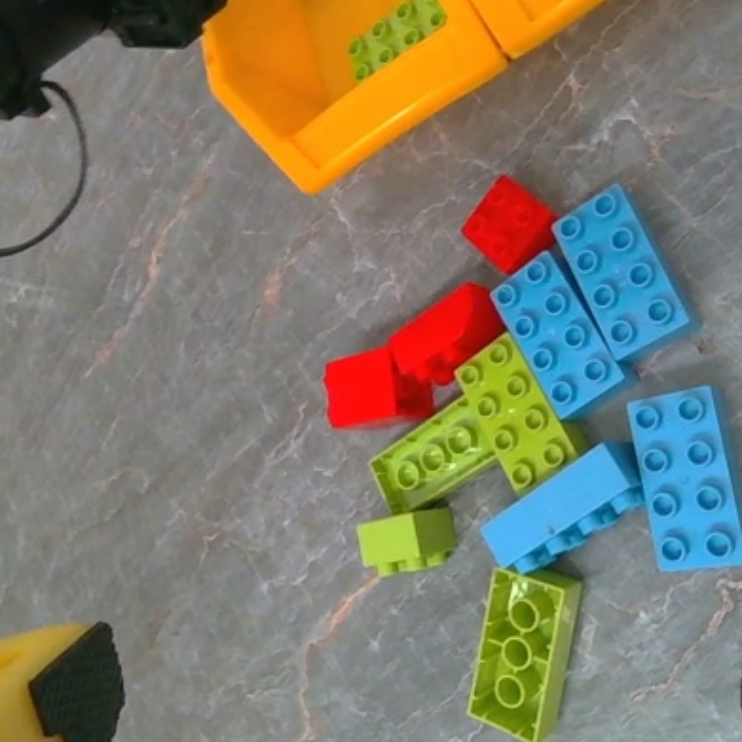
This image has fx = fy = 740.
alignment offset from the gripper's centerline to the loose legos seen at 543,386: right 4.7 centimetres; down 6.2 centimetres
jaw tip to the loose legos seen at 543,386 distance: 21.5 centimetres
